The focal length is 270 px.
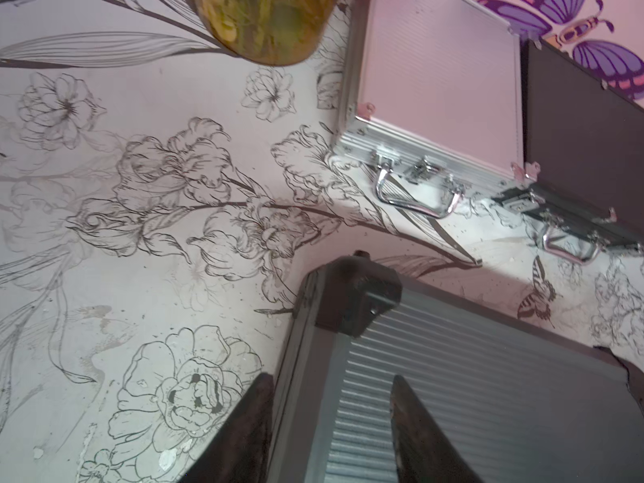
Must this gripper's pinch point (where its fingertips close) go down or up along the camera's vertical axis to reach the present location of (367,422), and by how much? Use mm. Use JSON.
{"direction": "down", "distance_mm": 53}

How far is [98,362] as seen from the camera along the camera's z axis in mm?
211

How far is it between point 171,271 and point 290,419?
0.496 ft

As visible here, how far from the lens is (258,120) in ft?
0.917

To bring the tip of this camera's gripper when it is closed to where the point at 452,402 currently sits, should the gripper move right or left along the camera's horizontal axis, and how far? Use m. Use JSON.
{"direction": "right", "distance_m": 0.085}

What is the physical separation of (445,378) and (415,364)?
0.085ft

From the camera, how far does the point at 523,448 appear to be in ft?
0.630

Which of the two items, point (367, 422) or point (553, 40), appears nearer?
point (367, 422)

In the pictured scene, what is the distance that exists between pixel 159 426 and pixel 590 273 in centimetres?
55.9

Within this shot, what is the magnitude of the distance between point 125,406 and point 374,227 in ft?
0.843

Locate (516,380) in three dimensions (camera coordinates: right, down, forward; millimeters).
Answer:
(148, 99, 201)

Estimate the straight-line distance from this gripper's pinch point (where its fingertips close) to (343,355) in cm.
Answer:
7.1

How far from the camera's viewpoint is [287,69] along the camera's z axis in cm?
29.9

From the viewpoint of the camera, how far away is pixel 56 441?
0.648 feet

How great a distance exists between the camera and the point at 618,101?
1.228 ft

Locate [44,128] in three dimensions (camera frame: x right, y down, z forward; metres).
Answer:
(-0.224, -0.086, 0.227)

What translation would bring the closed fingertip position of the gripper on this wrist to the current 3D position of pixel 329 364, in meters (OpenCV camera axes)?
(0.001, 0.019, 0.065)

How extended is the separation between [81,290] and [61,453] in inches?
4.11

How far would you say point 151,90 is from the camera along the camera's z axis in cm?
25.5

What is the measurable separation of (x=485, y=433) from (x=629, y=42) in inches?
20.61

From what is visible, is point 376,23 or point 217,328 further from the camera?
point 376,23

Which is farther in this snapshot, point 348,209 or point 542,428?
point 348,209

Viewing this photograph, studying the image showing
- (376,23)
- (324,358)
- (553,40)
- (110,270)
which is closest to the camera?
(324,358)

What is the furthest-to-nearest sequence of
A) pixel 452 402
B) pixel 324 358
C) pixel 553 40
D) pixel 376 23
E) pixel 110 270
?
pixel 553 40 > pixel 376 23 > pixel 110 270 > pixel 452 402 > pixel 324 358

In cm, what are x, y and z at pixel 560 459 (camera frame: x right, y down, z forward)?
(18.0, 15.4, 19.9)

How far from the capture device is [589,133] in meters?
0.341

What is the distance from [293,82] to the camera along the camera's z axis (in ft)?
0.978
